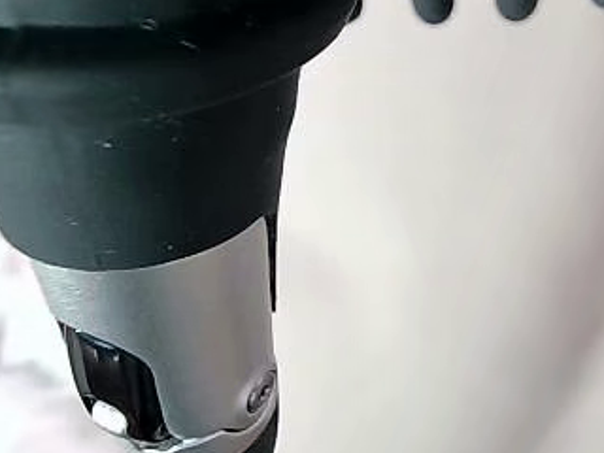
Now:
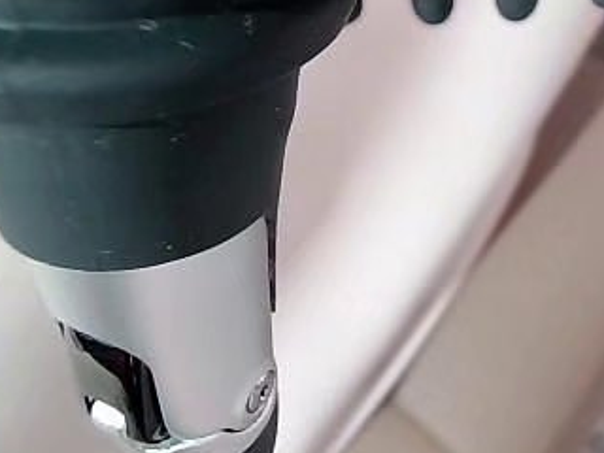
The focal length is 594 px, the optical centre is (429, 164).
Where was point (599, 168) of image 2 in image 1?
out of view
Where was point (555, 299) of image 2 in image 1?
out of view
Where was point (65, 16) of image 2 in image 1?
on the gripper
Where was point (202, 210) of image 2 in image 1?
on the gripper
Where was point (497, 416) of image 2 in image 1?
out of view
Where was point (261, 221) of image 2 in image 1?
on the gripper
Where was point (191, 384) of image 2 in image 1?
on the gripper
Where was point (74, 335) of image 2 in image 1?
on the gripper
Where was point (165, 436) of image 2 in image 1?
on the gripper
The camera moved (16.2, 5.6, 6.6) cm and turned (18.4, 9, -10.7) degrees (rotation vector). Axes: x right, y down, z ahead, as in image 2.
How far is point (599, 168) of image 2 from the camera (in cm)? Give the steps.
In image 1: out of view, so can't triangulate
Depth by eye ≈ 33.0 cm
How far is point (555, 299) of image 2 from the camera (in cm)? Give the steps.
In image 1: out of view, so can't triangulate
Depth by eye ≈ 30.9 cm
